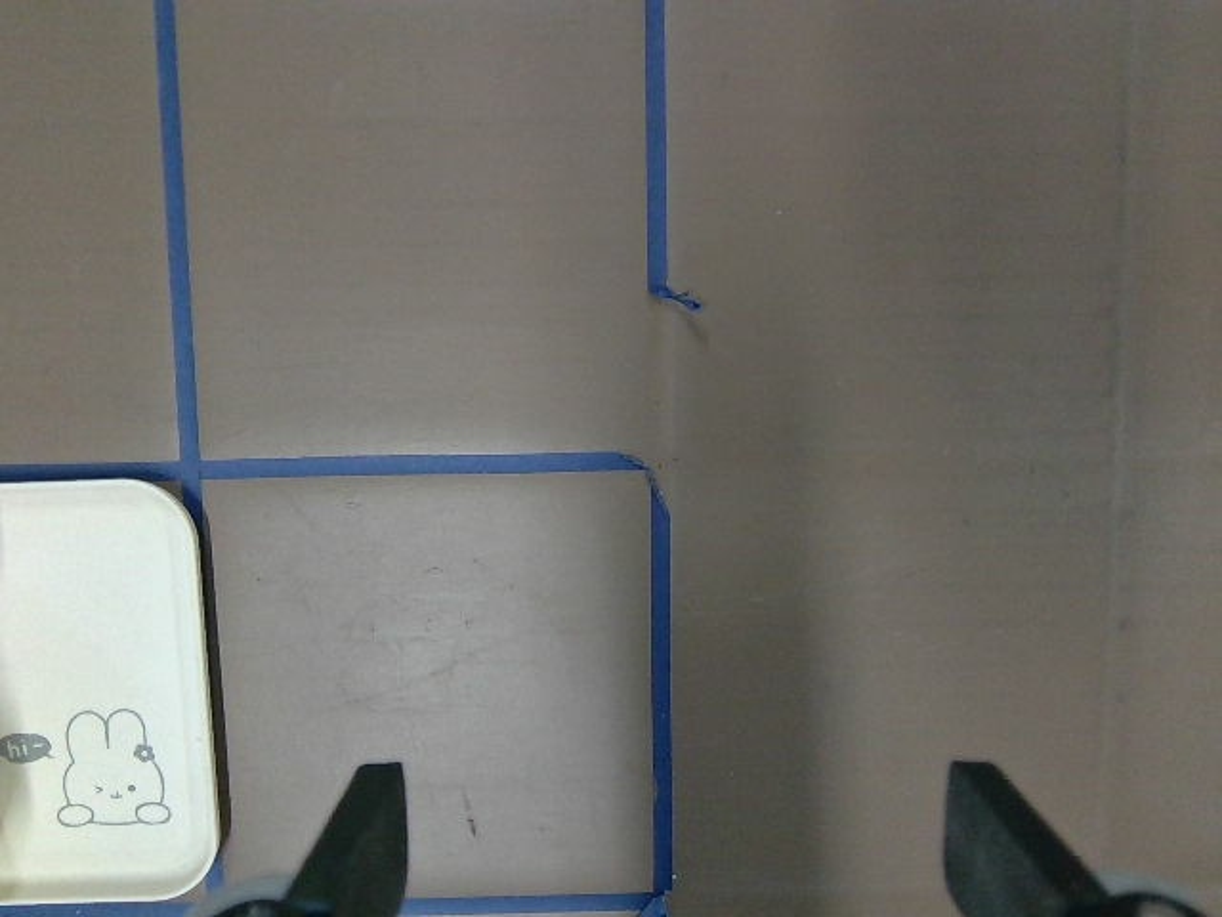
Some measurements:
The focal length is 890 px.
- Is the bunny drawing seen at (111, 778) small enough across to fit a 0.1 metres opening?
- yes
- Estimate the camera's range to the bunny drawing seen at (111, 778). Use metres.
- 0.467 metres
